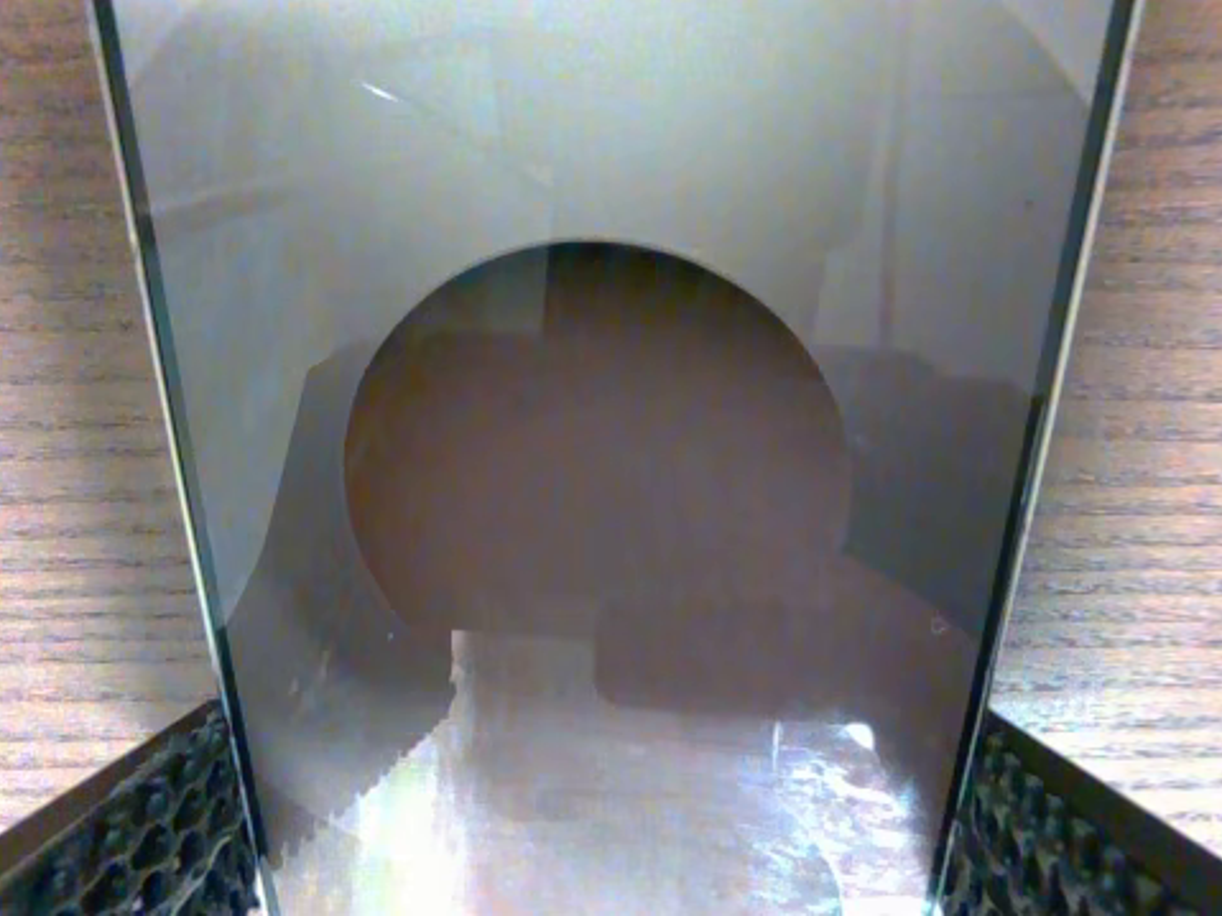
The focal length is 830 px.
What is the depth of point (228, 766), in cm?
8.3
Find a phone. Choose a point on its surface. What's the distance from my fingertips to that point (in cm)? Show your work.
Where the fingertips would meet: at (613, 751), depth ≈ 9.5 cm
Phone: at (611, 266), depth ≈ 7.6 cm
Forward = object depth - fingertip depth = 7.6 - 9.5 = -1.9 cm
Right of the fingertips ≈ 0.0 cm
Down from the fingertips ≈ -5.1 cm
Distance = sqrt(forward^2 + right^2 + down^2) = sqrt((-1.9)^2 + 0.0^2 + (-5.1)^2) = 5.4 cm
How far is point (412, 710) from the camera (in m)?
0.092
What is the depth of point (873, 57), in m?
0.068
